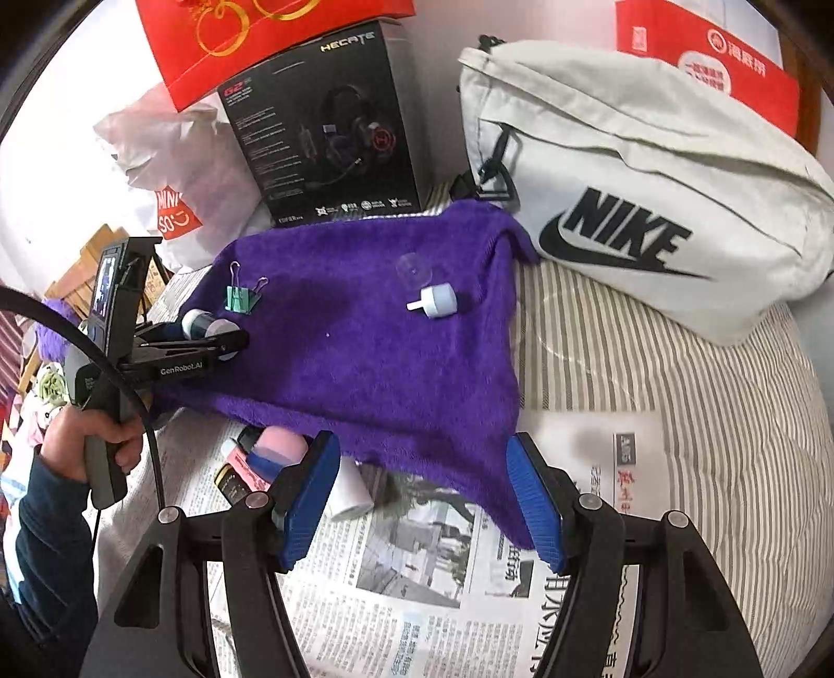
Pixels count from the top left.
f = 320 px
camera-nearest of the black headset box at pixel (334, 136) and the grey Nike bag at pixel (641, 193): the grey Nike bag
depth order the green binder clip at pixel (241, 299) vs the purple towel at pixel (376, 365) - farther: the green binder clip
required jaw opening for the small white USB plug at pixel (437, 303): 2.4 cm
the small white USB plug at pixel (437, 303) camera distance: 22.8 cm
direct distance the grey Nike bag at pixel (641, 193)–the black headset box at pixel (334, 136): 30.0 cm
